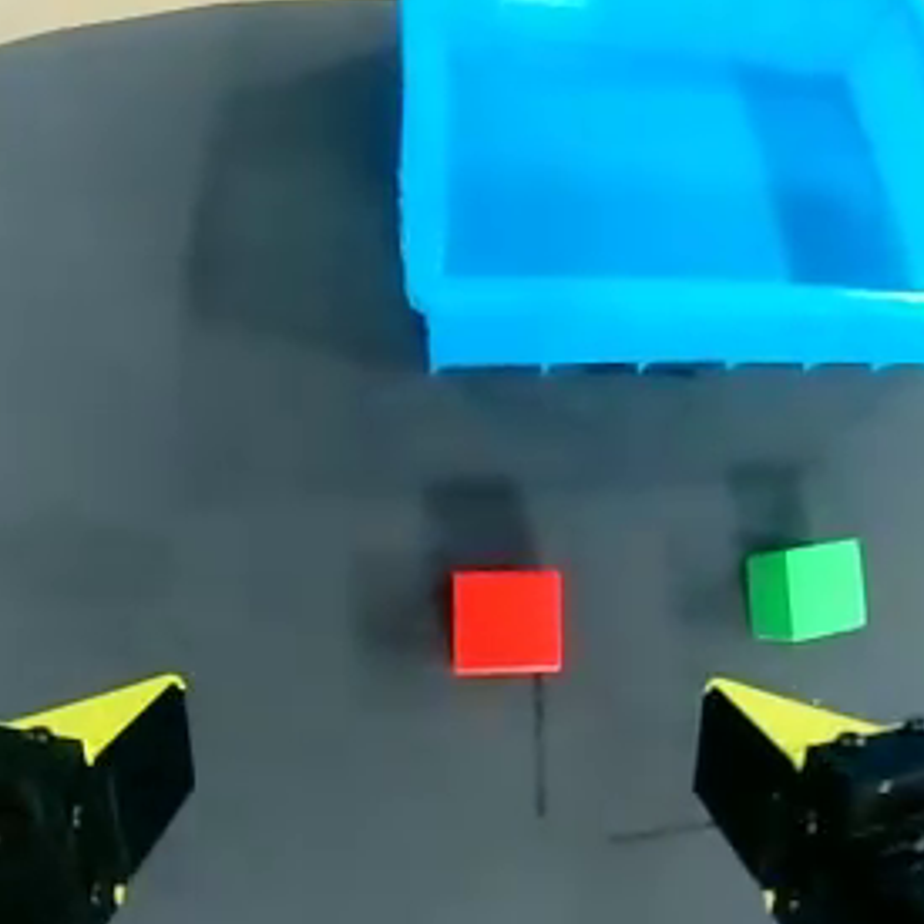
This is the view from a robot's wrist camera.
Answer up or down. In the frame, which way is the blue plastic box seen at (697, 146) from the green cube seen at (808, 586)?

Up

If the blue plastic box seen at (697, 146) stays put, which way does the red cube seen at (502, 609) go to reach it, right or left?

Right

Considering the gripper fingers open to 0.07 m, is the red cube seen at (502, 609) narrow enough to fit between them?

Yes

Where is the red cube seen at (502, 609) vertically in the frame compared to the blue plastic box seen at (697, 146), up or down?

Down

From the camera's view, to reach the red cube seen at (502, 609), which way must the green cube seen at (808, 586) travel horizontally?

Left

